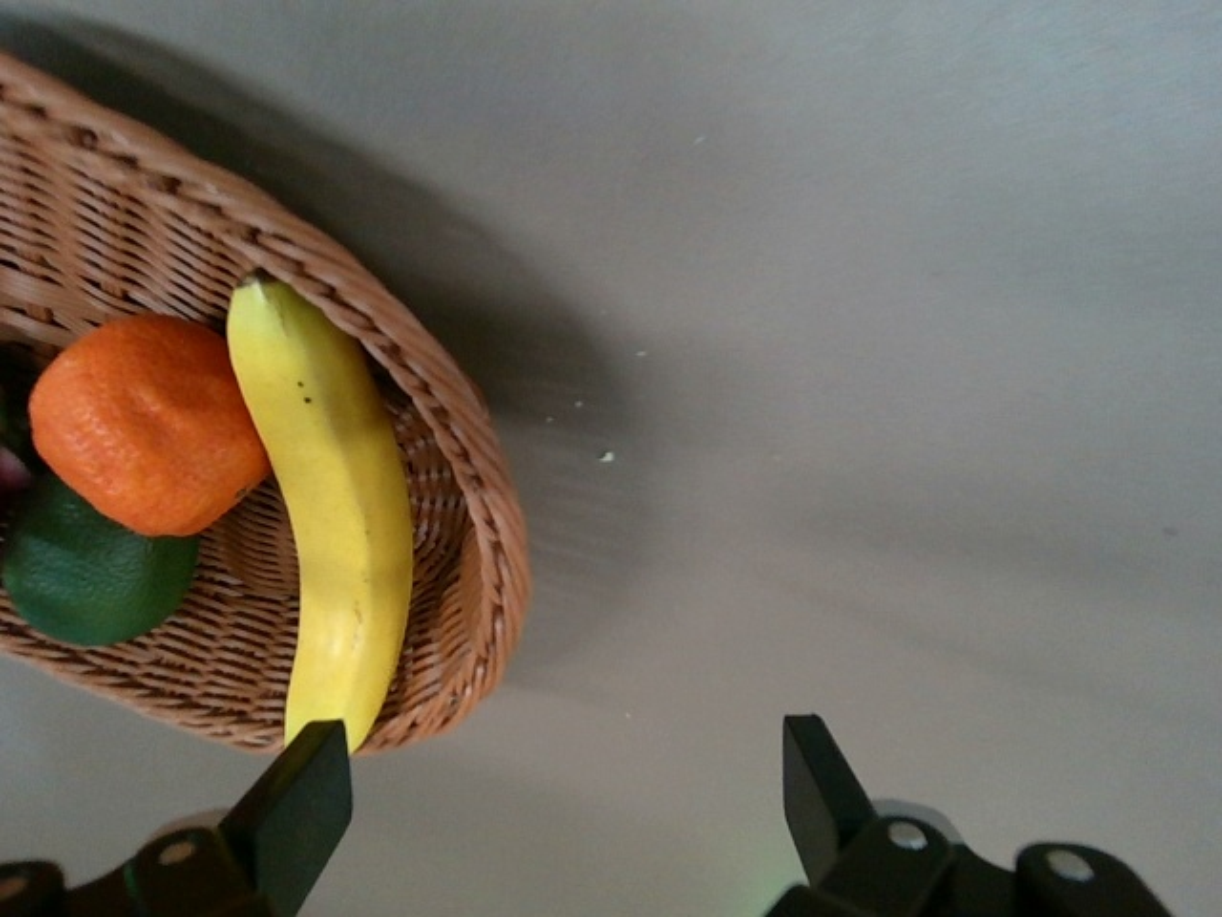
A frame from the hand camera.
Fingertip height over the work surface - 5.7 inches.
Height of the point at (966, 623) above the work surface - 0.0 inches.
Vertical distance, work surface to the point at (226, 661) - 1.7 inches.
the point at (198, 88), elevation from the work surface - 0.0 inches.
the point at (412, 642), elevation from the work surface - 1.8 inches.
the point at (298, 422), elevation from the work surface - 2.5 inches.
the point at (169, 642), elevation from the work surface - 1.8 inches.
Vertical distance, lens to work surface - 10.0 inches.
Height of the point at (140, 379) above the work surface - 2.6 inches.
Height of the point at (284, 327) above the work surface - 2.5 inches.
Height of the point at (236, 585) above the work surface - 0.6 inches.
